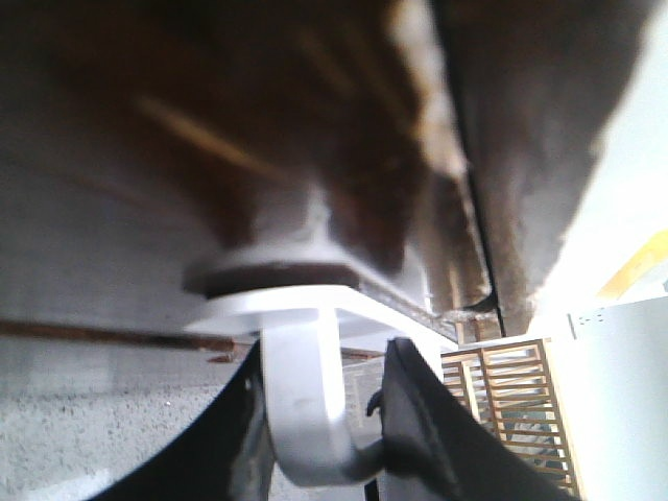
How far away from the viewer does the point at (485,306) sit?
Looks like 6.9 in.
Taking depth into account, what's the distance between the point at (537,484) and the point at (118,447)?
I get 10.4 in.
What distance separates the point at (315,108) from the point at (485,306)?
5.8 in or so.
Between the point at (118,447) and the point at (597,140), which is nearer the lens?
The point at (597,140) sits closer.
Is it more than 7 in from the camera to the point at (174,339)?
no
